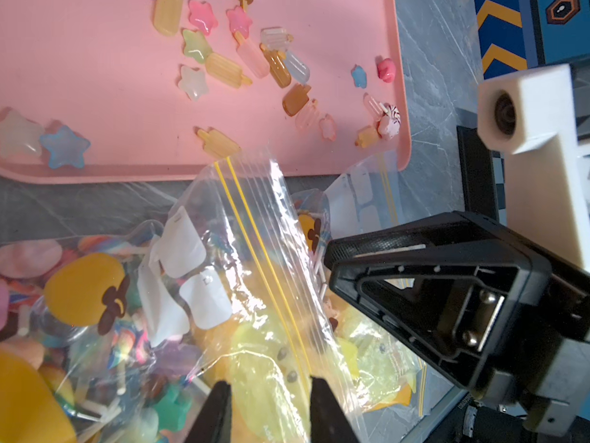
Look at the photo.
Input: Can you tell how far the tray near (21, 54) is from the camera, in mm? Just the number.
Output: 145
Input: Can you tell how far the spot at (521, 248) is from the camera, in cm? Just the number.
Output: 15
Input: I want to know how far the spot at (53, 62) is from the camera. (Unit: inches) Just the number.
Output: 6
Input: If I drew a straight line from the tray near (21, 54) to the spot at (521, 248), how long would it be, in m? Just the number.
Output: 0.25
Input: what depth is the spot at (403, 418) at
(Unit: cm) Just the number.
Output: 36
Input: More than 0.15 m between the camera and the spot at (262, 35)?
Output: yes
